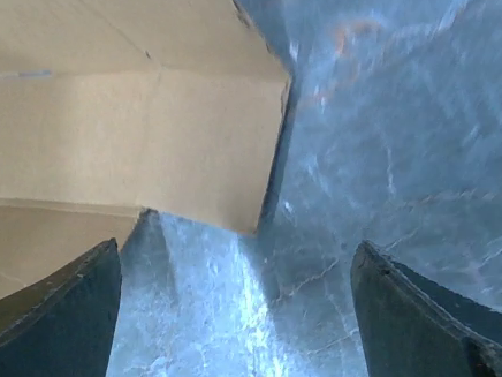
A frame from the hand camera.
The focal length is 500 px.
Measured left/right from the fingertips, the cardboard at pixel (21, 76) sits ten centimetres to the left.
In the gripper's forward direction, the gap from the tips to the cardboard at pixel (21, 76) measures eleven centimetres.
